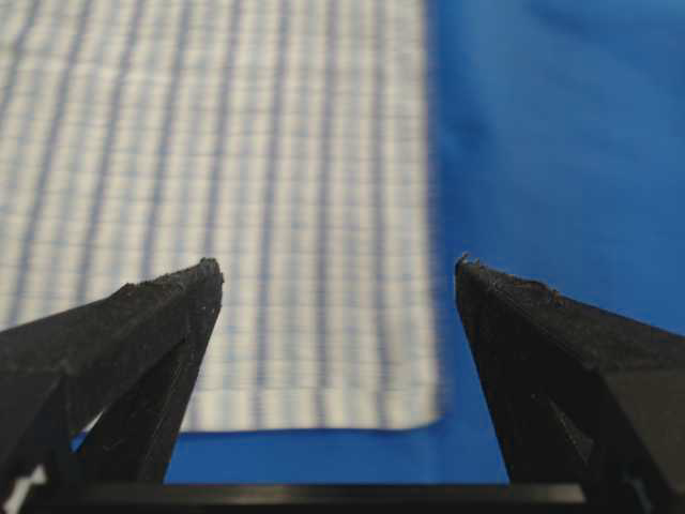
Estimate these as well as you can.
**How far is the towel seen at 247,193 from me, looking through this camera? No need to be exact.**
34 centimeters

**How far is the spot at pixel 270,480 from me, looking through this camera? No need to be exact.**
28 centimeters

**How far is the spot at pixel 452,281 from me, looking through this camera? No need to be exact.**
33 centimeters

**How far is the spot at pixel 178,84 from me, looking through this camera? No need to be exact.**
36 centimeters

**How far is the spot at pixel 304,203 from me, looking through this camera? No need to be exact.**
34 centimeters

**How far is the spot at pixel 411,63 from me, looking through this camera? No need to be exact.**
38 centimeters

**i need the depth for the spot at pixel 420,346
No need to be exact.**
31 centimeters

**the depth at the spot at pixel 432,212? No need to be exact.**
34 centimeters

